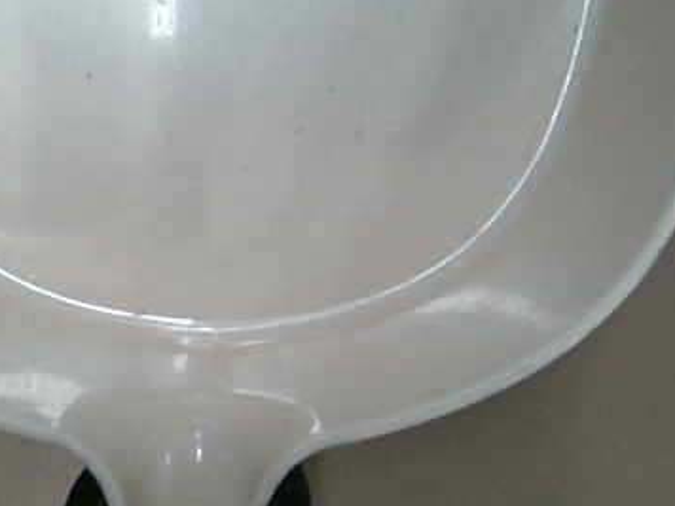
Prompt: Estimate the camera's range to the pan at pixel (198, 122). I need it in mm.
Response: Approximately 191 mm.

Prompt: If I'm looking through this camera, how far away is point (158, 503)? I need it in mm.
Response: Approximately 136 mm.

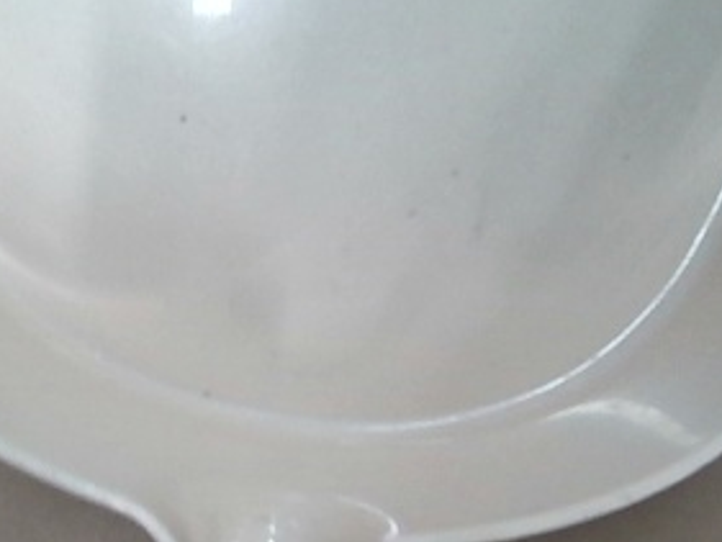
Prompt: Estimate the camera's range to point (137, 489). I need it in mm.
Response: Approximately 187 mm.

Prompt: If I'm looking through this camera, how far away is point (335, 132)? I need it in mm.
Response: Approximately 236 mm.

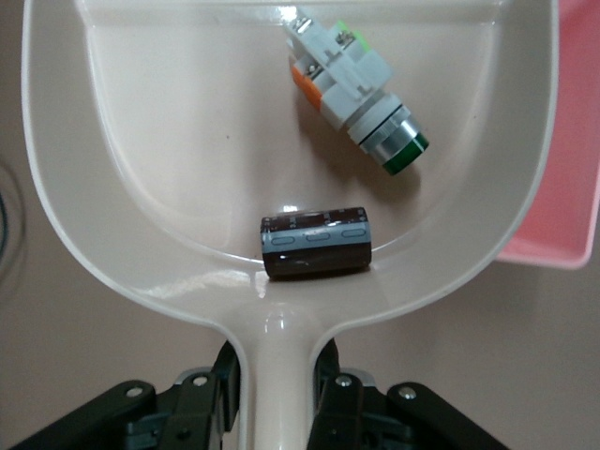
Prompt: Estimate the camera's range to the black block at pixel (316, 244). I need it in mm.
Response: Approximately 179 mm.

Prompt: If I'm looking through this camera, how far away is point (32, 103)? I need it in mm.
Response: Approximately 153 mm.

